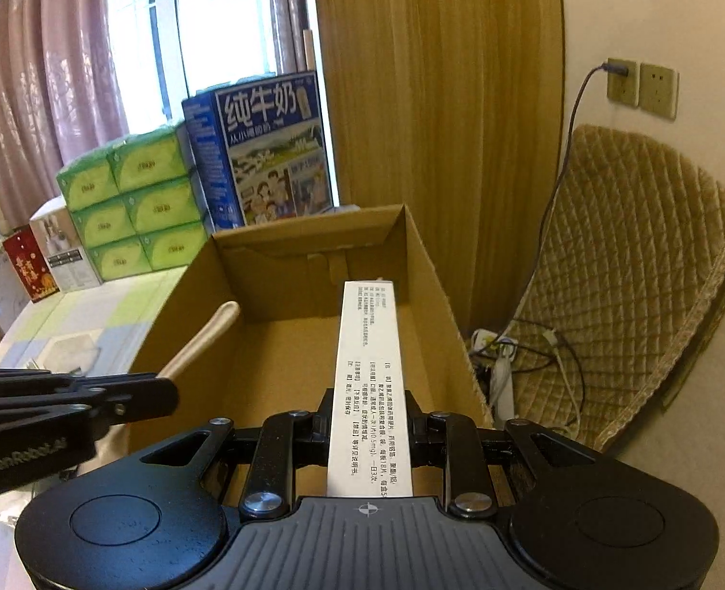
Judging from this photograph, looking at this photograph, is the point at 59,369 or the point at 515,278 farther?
the point at 515,278

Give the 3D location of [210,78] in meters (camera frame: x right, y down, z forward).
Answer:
(-1.282, -1.838, 2.448)

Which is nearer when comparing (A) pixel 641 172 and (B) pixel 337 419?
(B) pixel 337 419

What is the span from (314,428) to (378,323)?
0.051 m

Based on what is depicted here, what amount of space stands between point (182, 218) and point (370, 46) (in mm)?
435

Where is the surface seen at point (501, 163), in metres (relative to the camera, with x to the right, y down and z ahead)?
(0.294, -0.281, 0.689)

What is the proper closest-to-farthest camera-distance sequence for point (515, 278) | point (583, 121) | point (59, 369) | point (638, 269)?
point (59, 369), point (638, 269), point (583, 121), point (515, 278)

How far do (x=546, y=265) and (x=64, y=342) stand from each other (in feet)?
3.048

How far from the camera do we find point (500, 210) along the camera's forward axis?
75.5 centimetres

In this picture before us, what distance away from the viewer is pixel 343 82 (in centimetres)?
56.1

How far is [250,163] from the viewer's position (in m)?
0.507

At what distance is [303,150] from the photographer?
23.23 inches

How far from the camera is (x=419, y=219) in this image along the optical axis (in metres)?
0.742

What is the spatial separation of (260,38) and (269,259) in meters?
2.980

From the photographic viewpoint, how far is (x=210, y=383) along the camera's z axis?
316 millimetres

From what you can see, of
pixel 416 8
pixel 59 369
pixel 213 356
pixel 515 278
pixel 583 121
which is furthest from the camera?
pixel 515 278

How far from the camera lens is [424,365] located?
0.348m

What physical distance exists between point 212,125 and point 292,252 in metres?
0.249

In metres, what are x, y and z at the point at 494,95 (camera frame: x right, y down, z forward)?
(0.258, -0.398, 0.600)

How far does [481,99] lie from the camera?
0.603m

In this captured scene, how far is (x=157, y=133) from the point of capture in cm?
43.6

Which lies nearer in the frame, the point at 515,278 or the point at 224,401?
the point at 224,401

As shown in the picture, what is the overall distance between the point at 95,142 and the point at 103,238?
112.4 cm
